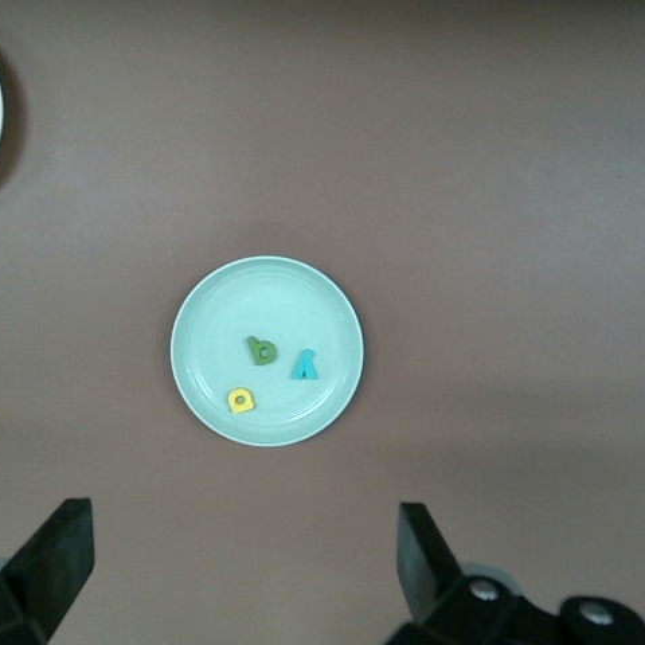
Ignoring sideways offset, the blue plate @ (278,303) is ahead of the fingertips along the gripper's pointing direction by 39.3 cm.
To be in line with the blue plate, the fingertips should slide 0.9 cm to the right.
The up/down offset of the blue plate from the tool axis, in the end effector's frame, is 3.7 cm up.
